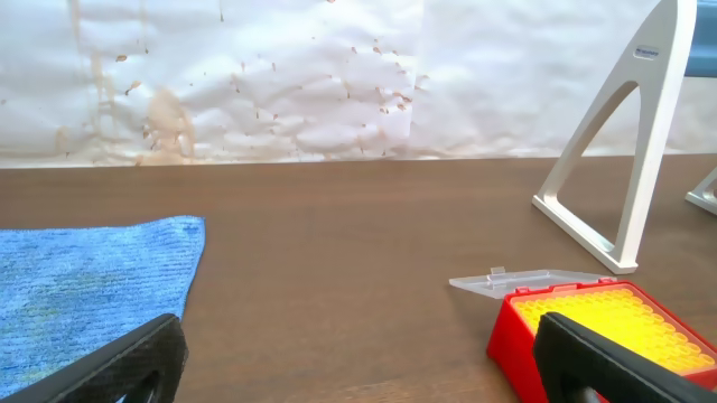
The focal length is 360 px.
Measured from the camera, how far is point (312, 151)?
2.033ft

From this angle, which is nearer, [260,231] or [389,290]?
[389,290]

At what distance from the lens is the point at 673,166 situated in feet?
2.380

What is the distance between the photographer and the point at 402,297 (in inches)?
13.96

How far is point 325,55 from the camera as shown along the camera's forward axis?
0.556 meters

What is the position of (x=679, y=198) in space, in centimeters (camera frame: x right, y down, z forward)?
(54.0, -0.8, 59.4)

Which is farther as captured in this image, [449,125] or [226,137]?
[449,125]

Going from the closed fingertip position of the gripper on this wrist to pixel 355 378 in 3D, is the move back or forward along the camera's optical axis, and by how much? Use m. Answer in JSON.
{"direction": "forward", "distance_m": 0.179}

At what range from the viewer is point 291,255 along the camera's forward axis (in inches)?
15.73

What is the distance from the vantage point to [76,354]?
268mm

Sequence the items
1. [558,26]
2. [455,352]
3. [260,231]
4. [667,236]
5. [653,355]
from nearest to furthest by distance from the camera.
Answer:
[653,355] < [455,352] < [260,231] < [667,236] < [558,26]

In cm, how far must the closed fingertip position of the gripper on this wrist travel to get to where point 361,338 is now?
22.7

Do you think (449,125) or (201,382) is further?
(449,125)

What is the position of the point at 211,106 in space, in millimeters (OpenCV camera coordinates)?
(-215, -147, 554)

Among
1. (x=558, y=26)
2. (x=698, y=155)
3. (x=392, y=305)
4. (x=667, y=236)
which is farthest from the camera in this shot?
(x=698, y=155)

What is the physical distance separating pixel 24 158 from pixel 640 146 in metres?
0.799

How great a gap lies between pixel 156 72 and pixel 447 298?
494mm

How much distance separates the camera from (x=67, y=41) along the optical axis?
0.476m

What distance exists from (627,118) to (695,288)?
45.9cm

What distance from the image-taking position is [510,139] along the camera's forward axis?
2.279 ft

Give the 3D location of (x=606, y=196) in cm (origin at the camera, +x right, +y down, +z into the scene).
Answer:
(41.2, -1.1, 58.3)

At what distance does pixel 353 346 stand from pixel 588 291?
19.7cm

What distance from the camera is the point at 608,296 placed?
289 mm

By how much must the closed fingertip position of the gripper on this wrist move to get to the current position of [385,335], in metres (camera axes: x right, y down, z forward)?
(0.029, 0.078, 0.217)

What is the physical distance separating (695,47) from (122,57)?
0.668m

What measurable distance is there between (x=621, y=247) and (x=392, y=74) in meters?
0.397

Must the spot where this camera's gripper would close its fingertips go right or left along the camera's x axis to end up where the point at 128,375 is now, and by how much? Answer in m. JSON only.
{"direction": "left", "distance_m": 0.049}
